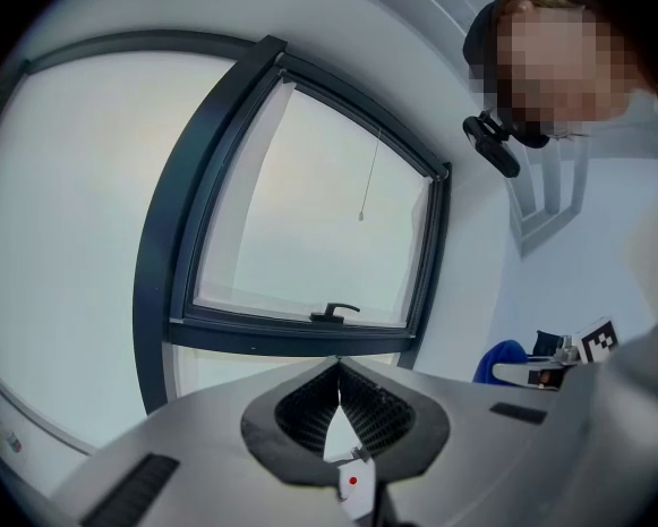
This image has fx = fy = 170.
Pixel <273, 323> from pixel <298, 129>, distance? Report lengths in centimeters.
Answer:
59.2 cm
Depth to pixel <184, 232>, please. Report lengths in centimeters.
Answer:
30.5 cm
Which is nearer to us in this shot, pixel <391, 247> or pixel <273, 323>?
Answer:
Pixel <273, 323>
